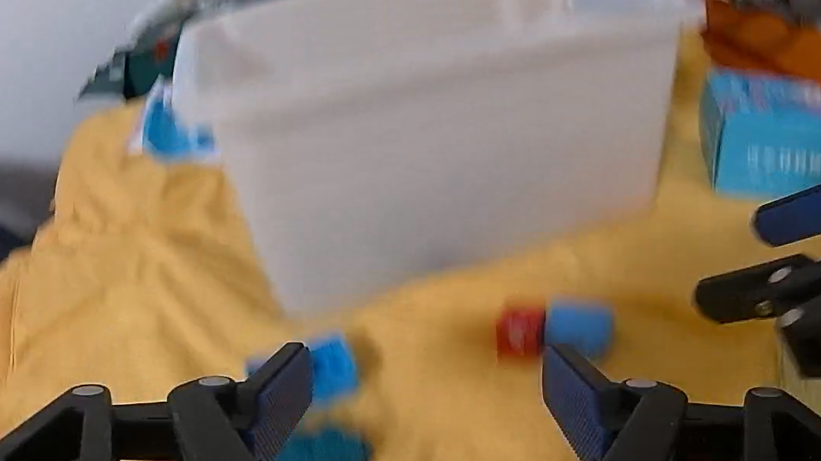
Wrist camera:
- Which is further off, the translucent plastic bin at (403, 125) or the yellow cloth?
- The yellow cloth.
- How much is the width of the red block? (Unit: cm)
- 2.2 cm.
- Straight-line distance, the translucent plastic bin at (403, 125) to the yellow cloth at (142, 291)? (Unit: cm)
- 18.2 cm.
